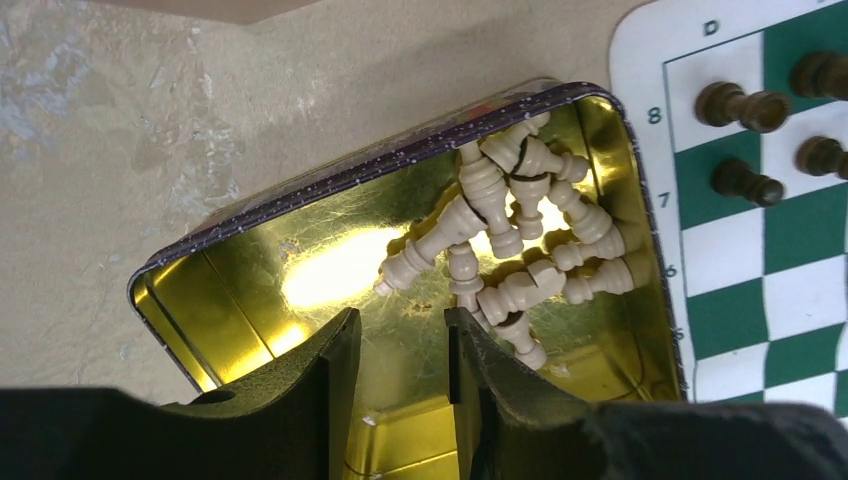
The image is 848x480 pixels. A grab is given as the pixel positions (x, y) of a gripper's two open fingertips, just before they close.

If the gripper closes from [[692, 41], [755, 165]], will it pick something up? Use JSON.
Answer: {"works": true}

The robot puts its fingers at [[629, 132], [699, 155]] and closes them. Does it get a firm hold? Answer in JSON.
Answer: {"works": false, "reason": "slips"}

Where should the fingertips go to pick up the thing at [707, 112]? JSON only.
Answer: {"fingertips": [[707, 151], [745, 54]]}

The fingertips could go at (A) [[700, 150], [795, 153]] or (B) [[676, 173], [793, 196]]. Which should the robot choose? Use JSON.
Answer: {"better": "B", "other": "blocked"}

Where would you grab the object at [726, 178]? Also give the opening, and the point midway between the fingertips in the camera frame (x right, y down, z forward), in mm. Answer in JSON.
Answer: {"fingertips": [[680, 196], [796, 160]], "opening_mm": 47, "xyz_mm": [127, -27, 176]}

